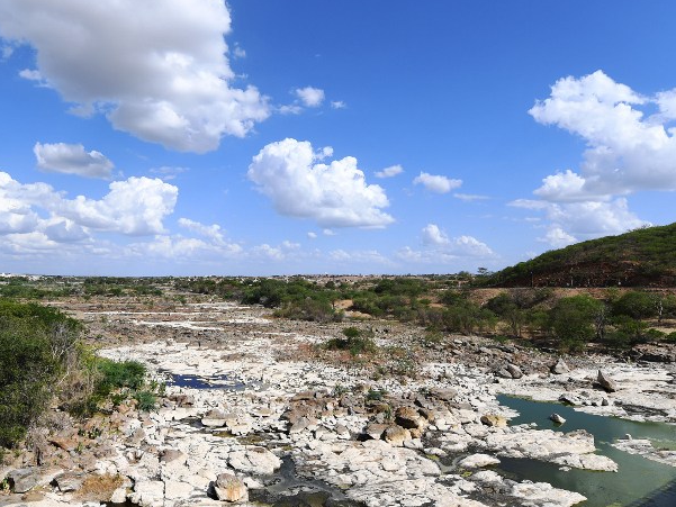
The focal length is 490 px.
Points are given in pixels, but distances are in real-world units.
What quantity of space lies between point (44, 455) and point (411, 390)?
14.9 metres

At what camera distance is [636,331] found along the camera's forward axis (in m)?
35.7

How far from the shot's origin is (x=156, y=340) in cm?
3818

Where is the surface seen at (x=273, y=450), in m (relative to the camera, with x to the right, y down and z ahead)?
(-2.03, 6.17, 15.31)

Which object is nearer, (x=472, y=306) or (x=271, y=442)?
(x=271, y=442)

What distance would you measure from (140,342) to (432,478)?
1158 inches

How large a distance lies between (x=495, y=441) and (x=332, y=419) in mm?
5606

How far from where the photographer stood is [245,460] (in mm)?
14170

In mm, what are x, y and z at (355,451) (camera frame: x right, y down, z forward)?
(526, 6040, 15008)

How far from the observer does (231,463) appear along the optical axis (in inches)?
549

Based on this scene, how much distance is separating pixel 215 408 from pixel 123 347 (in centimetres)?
1848

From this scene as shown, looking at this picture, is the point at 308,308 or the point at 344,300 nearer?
the point at 308,308

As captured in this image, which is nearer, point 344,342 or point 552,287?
point 344,342

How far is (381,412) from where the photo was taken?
61.0 feet

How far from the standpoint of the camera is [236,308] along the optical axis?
231ft

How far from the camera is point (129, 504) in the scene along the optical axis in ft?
38.4

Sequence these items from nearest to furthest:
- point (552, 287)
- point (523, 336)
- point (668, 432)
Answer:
point (668, 432) → point (523, 336) → point (552, 287)

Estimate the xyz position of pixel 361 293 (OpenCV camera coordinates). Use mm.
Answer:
(3329, 5912, 71137)

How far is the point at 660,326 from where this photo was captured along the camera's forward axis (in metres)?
41.9

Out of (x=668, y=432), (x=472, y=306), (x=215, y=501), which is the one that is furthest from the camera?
(x=472, y=306)

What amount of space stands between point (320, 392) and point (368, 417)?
364 cm

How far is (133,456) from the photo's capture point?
1391 cm

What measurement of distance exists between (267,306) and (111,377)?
53.1 m
